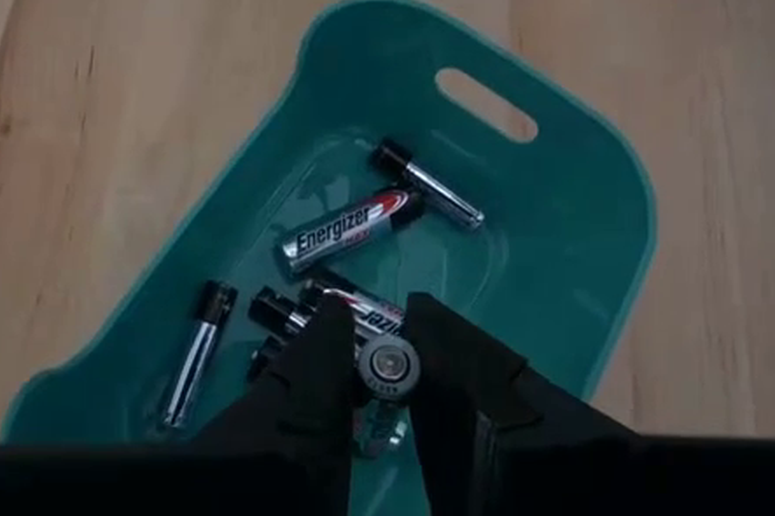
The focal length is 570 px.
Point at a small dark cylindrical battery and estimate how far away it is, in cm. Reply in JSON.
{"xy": [392, 161], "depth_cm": 19.0}
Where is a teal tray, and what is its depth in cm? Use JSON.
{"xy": [541, 275], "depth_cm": 17.6}
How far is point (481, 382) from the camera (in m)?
0.07
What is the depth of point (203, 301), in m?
0.17
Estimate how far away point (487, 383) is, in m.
0.07
